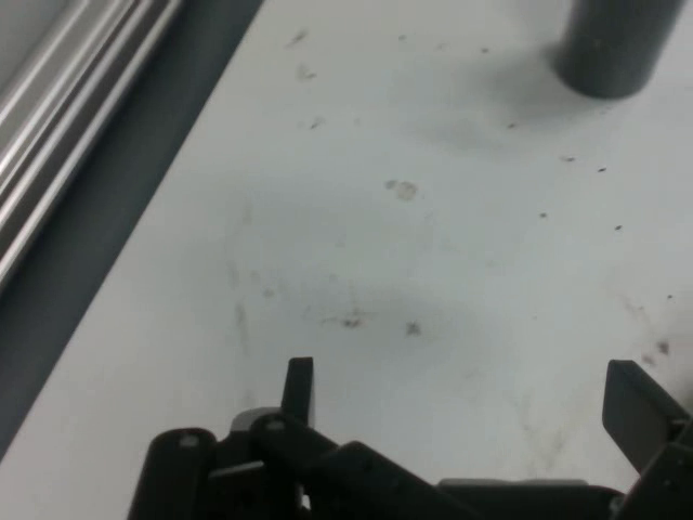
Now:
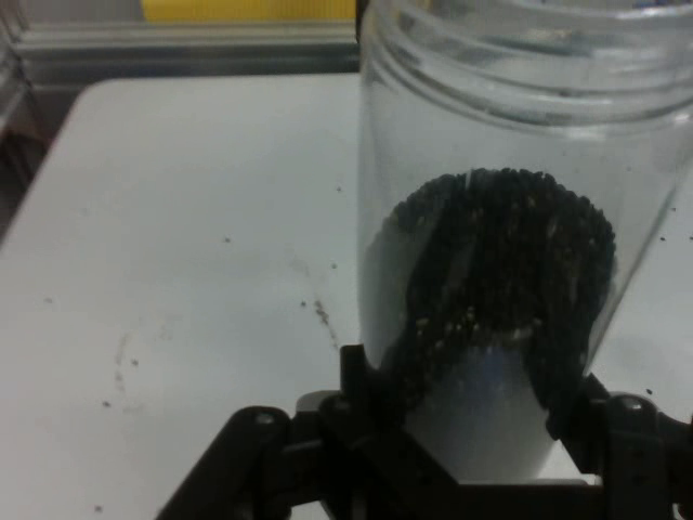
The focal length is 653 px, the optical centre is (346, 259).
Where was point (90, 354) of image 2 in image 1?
out of view
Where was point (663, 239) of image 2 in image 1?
out of view
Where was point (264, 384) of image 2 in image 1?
out of view
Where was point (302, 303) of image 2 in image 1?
out of view
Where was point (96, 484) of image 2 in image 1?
[399, 28]
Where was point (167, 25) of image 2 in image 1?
out of view
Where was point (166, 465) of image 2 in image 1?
[444, 26]
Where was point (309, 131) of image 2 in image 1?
out of view
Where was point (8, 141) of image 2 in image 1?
out of view
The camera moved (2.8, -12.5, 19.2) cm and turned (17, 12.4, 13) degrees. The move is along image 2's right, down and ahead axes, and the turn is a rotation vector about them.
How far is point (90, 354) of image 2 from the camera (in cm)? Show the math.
Same point in image 1: out of view, so can't triangulate
Depth ~ 37.5 cm
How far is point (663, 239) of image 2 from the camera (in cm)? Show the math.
Same point in image 1: out of view, so can't triangulate
Depth ~ 42.4 cm
